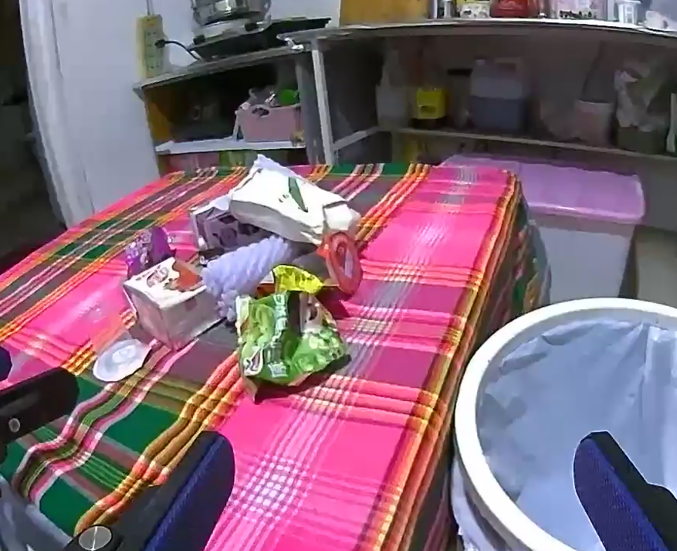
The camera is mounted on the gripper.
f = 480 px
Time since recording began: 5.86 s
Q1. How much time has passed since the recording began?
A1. 5.86 s have passed since the recording began.

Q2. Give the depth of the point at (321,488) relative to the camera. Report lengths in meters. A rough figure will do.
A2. 0.20 m.

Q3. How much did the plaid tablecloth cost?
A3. The photo can't show what the tablecloth cost.

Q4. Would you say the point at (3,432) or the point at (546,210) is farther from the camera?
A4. The point at (546,210).

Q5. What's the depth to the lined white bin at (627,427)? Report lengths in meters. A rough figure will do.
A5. 0.33 m.

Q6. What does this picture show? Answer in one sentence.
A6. It shows a table with a bright plaid cloth and a pile of packets and small items on it, next to a white bin with a liner.

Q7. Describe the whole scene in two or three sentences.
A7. A table covered in a pink, green and yellow plaid cloth holds a cluster of wrappers, packets and a small box. A round white bin with a pale liner stands to the right, and dark gripper parts show along the bottom edge. Behind the table are shelves with bottles and containers, and a storage box with a purple lid.

